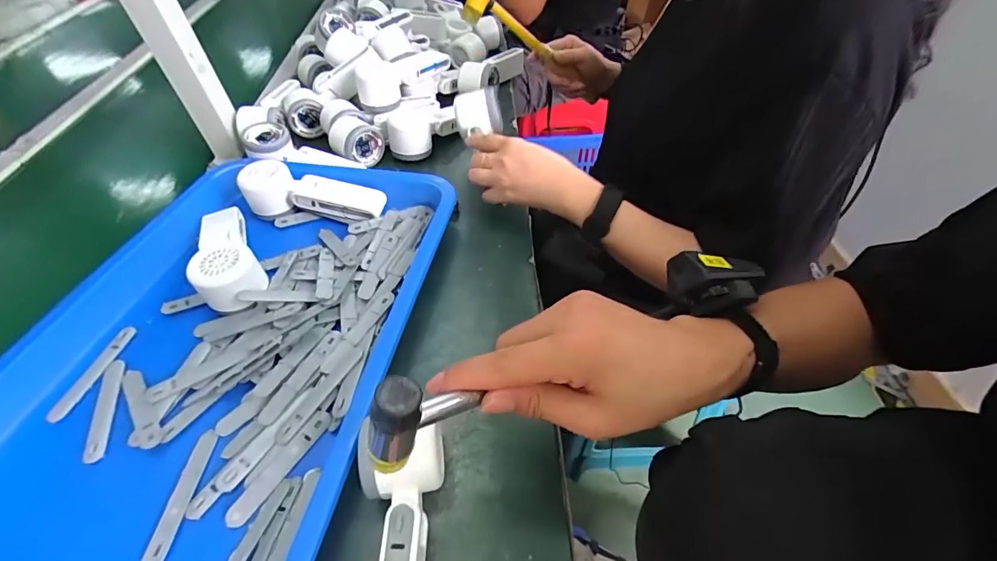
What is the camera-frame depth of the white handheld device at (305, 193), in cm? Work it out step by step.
Opposite edges: (237, 186), (386, 195)
Actual size across the view ≈ 18.1 cm
Size in pixels = sqrt((386 - 237)^2 + (195 - 186)^2) = 149 px
Focal length ≈ 430 px
Distance from the camera = focal length * actual size / size in pixels = 430 * 18.1 / 149 = 52.2 cm
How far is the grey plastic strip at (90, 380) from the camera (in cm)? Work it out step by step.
Opposite edges: (134, 327), (49, 422)
Actual size across the view ≈ 11.5 cm
Size in pixels = sqrt((134 - 49)^2 + (422 - 327)^2) = 127 px
Distance from the camera = focal length * actual size / size in pixels = 430 * 11.5 / 127 = 38.9 cm
